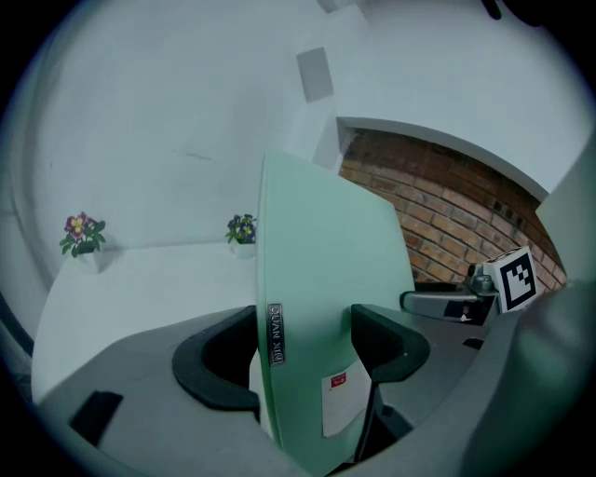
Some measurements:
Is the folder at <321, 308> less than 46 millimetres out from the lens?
No.
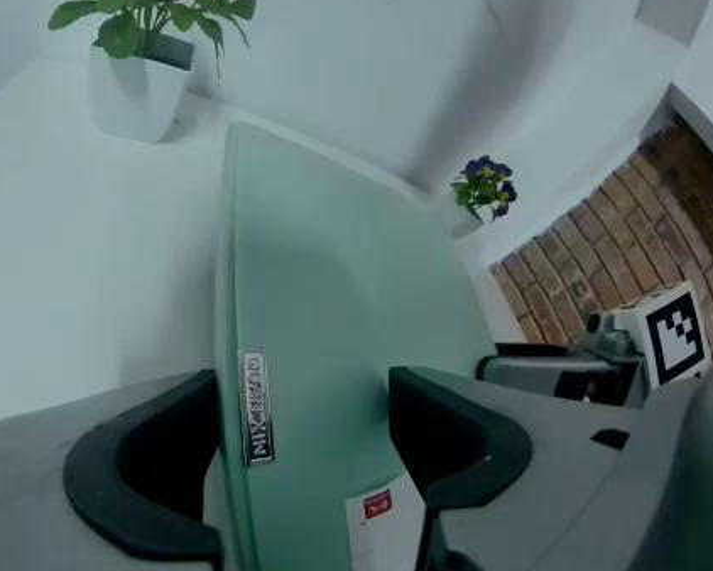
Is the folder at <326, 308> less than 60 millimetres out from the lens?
No.
